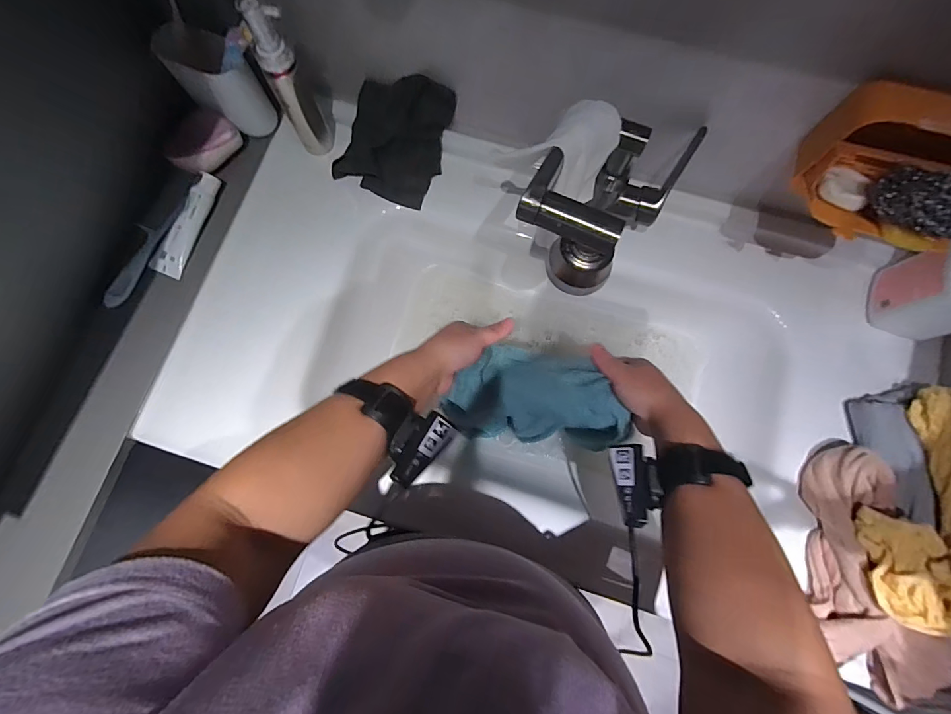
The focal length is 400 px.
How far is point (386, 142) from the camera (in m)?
0.50
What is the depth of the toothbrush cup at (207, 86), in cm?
51.1
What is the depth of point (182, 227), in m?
0.50
